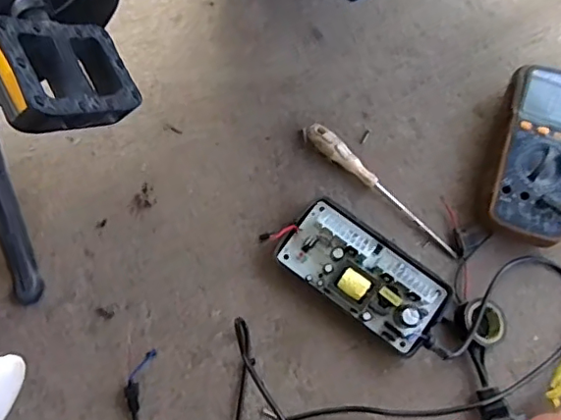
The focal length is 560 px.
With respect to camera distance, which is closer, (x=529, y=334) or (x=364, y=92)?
(x=529, y=334)

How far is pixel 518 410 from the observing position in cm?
56.1

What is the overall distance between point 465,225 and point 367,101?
17.5cm

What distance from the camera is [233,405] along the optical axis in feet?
1.81

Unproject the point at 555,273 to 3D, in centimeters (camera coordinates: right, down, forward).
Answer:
(28.8, 6.6, 60.3)

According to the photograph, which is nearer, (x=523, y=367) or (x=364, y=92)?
(x=523, y=367)

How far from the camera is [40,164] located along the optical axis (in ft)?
1.98

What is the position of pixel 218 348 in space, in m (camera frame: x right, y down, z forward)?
(-0.063, 0.141, 0.565)

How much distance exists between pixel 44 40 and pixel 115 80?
0.05 metres

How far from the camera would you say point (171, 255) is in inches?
23.15

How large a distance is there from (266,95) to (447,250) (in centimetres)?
26.3

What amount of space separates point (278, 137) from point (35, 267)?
29.4 centimetres

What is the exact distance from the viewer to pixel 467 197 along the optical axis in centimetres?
62.0

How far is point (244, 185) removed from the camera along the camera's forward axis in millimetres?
609

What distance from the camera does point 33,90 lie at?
272 millimetres

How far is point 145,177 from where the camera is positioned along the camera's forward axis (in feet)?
1.98

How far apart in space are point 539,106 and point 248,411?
0.43 meters

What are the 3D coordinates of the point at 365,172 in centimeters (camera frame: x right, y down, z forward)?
(9.1, -4.1, 60.6)

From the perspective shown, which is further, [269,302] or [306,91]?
[306,91]

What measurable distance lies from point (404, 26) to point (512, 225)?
260mm

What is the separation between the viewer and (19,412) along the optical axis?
540 millimetres
